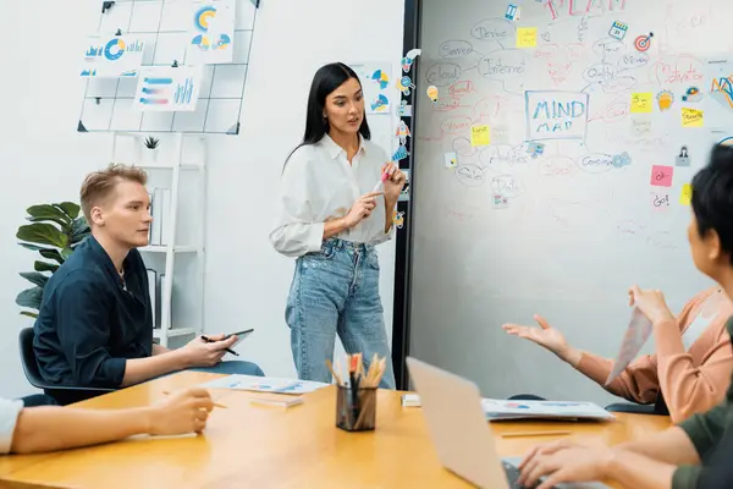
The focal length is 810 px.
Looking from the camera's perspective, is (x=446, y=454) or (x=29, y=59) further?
(x=29, y=59)

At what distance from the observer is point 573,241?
3395 mm

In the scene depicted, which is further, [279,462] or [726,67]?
[726,67]

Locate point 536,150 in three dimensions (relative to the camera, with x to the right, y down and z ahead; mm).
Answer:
(720, -395, 3424)

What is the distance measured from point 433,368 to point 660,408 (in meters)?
1.05

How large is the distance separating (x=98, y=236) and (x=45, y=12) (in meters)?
2.30

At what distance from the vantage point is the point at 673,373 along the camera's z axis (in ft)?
5.46

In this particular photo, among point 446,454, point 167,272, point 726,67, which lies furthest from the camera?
point 167,272

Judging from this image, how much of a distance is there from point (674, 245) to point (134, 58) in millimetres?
2644

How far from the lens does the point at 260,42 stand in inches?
152

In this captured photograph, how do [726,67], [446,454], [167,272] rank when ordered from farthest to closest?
1. [167,272]
2. [726,67]
3. [446,454]

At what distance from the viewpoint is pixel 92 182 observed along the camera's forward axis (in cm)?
254

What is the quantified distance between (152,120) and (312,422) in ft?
9.02

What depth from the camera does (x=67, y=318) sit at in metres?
2.22

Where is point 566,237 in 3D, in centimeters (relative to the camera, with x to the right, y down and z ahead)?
(84, -3, 340)

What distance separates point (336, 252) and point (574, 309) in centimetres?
116

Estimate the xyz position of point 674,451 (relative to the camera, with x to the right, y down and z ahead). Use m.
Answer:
(0.52, 0.35, 1.36)

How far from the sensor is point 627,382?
2.09 metres

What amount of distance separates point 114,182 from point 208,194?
1.39 m

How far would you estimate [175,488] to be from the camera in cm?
121

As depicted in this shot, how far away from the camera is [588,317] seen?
11.1 ft

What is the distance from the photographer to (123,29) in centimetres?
407
